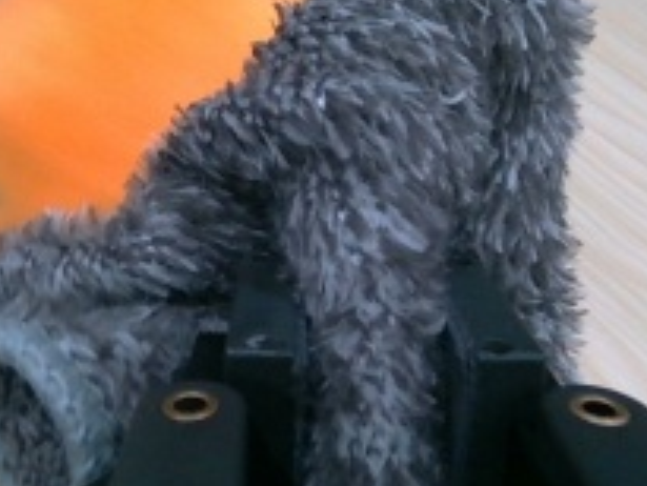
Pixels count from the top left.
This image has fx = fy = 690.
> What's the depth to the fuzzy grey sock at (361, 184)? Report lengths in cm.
8.5cm
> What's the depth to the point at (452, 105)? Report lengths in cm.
8.8cm
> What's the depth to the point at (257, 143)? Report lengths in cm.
8.8cm
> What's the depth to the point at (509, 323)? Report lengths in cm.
8.0cm
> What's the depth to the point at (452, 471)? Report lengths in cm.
7.9cm
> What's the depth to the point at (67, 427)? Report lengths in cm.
8.8cm
